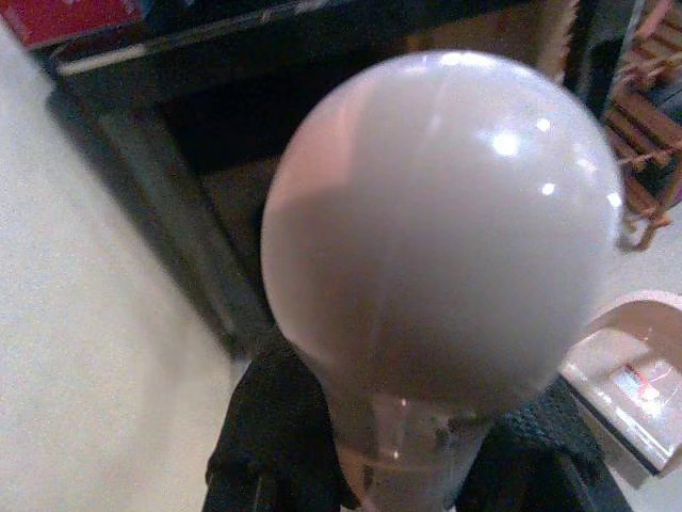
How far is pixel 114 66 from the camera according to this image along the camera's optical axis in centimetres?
49.5

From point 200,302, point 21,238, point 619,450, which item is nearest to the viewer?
point 21,238

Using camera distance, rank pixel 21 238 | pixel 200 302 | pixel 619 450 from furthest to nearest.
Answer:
pixel 200 302 > pixel 619 450 > pixel 21 238

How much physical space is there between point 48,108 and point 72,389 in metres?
0.345

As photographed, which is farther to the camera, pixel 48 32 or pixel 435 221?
pixel 48 32

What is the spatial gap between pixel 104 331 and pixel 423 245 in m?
0.606

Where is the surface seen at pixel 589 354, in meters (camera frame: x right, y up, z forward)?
(0.432, -0.168, 0.756)

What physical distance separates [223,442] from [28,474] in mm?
470

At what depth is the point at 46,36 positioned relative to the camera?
20.08 inches

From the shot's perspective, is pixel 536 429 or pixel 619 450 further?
pixel 619 450

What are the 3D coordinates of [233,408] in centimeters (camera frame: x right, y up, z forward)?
(-1.6, -2.2, 6.5)

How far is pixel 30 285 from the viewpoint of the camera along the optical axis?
1.482 feet

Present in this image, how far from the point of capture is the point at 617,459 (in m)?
0.726

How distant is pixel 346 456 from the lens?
0.061 m

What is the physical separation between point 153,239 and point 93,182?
0.162 m

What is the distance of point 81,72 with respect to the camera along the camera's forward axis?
491 millimetres

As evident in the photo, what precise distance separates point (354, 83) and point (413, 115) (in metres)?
0.011

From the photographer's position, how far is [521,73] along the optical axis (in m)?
0.055

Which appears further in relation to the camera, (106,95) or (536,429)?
(106,95)

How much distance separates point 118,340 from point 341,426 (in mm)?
612

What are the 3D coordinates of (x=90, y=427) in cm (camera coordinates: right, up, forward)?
(-28.3, -19.1, 49.3)

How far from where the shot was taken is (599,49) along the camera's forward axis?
1.975 feet

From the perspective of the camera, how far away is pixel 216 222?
0.712 meters
